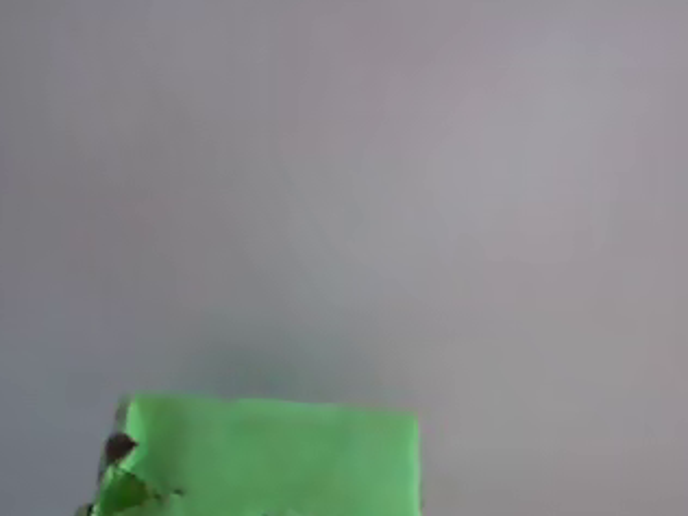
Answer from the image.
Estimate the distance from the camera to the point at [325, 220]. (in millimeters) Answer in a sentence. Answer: The camera sees the point at [325, 220] at a depth of 89 mm.
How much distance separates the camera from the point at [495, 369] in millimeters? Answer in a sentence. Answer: The z-distance from the camera to the point at [495, 369] is 96 mm.
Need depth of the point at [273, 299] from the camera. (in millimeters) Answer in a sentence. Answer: The point at [273, 299] lies at roughly 94 mm from the camera.
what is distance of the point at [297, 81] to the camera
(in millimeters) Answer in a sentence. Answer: The point at [297, 81] sits 83 mm from the camera.
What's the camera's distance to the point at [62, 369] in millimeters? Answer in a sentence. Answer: The point at [62, 369] has a depth from the camera of 98 mm.
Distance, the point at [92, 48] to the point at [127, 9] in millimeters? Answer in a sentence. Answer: The segment joining the point at [92, 48] and the point at [127, 9] has a length of 6 mm.
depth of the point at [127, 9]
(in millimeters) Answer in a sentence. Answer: The distance from the camera to the point at [127, 9] is 81 mm.
